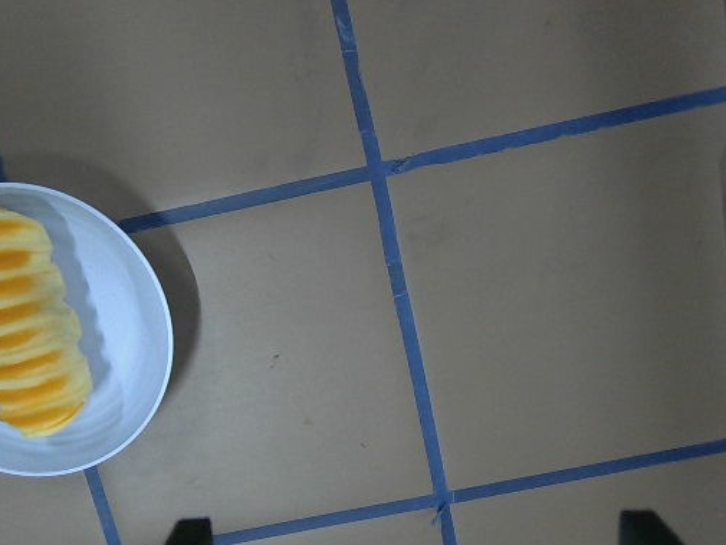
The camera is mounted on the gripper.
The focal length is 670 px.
**Need depth of the spot at pixel 45,115 from the camera. Use centimeters.**
approx. 44.0 centimeters

**Depth of the bread at pixel 16,321 from the viewer (centimeters)?**
approx. 41.9 centimeters

**Find the depth of the spot at pixel 420,144. Use centimeters.**
approx. 43.7 centimeters

**what depth is the spot at pixel 68,305 at
Use centimeters.**
approx. 46.1 centimeters

**How far is the spot at pixel 352,514 from me, looking through this camera (centimeters)?**
approx. 48.4 centimeters

